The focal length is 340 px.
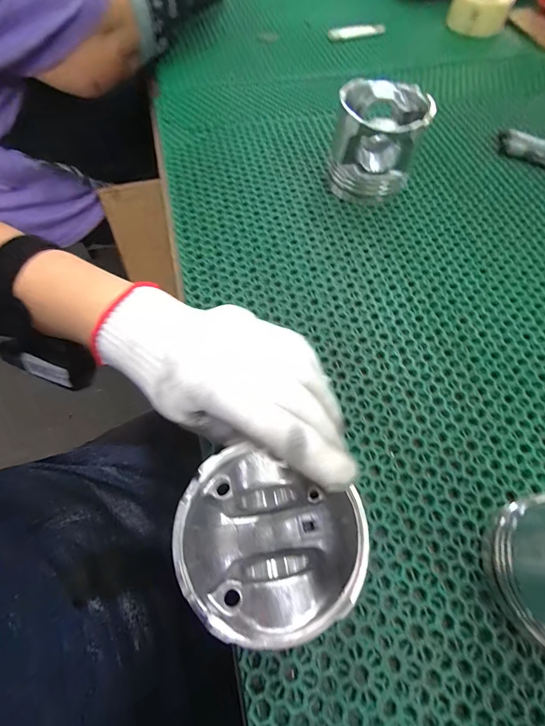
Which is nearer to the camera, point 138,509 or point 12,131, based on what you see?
point 138,509

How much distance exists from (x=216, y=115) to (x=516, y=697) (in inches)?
25.78

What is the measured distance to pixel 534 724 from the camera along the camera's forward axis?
19.9 centimetres

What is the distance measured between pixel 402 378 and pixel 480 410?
6.8cm

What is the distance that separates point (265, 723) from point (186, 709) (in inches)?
8.07

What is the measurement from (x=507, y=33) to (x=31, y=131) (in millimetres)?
848

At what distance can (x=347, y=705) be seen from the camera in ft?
0.664

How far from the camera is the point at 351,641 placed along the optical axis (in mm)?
217

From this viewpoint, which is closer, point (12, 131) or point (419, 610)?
point (419, 610)

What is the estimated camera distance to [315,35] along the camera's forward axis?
1.977 feet

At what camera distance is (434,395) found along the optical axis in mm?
292

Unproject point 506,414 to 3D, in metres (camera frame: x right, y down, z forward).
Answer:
(0.197, 0.043, 0.286)

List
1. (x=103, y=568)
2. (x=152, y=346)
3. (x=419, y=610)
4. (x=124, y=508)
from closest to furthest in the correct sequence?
1. (x=152, y=346)
2. (x=419, y=610)
3. (x=103, y=568)
4. (x=124, y=508)

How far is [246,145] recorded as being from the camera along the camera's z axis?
452mm

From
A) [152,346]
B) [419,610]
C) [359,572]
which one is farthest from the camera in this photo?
[419,610]

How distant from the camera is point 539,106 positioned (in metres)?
0.505

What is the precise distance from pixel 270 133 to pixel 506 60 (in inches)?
17.93

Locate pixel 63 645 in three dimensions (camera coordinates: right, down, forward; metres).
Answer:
(-0.134, 0.180, 0.217)

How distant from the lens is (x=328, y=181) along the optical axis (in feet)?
1.371

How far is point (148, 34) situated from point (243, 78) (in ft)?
0.458

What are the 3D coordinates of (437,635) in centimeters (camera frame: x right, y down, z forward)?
(10.6, 17.6, 21.9)

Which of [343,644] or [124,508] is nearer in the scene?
[343,644]

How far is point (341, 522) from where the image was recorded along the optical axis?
21.3cm
